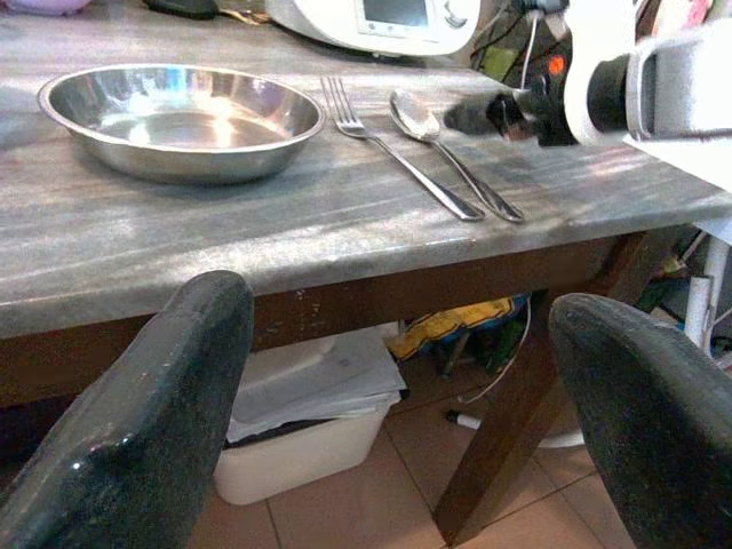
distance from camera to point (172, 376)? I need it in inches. 2.5 inches
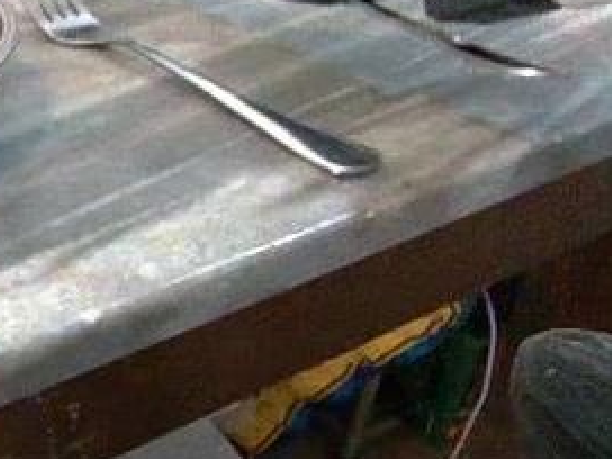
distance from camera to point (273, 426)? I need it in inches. 36.5 inches
